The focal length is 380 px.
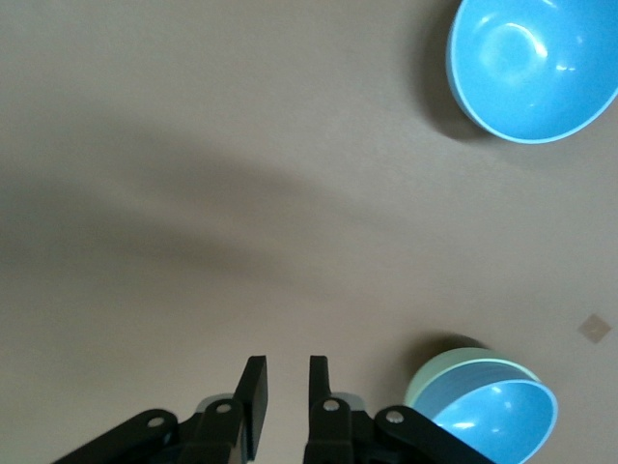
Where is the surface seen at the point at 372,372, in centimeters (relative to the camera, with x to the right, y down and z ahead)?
(6.2, 14.1, 38.7)

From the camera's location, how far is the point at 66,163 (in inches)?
12.68

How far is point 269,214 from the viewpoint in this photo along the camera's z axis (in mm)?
340

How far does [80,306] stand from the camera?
356 millimetres

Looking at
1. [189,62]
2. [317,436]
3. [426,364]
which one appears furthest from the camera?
[426,364]

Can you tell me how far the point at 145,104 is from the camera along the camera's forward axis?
31.2cm

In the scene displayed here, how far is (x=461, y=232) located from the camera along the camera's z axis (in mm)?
351

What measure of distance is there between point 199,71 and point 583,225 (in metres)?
0.377

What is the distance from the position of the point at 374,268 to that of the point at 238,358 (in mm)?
163

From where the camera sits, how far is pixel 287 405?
1.289 feet

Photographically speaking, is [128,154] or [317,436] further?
[128,154]

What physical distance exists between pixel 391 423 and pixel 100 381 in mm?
373

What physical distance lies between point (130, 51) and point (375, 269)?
0.281 m

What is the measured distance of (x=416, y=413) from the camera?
0.113m

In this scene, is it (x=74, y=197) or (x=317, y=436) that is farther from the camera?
(x=74, y=197)

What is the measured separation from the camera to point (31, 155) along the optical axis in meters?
0.319

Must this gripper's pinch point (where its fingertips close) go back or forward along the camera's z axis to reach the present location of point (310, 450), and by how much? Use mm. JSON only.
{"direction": "back", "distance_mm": 75}

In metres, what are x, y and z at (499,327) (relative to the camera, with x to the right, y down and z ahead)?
(0.191, 0.092, 0.378)

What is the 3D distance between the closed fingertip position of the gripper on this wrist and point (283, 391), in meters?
0.245

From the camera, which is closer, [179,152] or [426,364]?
[179,152]

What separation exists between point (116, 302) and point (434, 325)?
31.2cm

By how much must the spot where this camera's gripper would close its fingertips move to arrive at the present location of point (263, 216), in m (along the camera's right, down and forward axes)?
(-0.034, -0.080, 0.176)

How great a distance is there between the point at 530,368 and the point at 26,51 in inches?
21.69

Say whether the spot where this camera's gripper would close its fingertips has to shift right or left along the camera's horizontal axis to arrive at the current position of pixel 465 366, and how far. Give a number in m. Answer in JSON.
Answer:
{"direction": "right", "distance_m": 0.143}

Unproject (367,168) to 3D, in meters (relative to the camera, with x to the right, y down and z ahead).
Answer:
(0.049, -0.060, 0.333)

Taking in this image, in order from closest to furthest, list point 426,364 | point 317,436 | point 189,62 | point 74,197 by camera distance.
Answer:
point 317,436
point 189,62
point 74,197
point 426,364

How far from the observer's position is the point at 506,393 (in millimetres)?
359
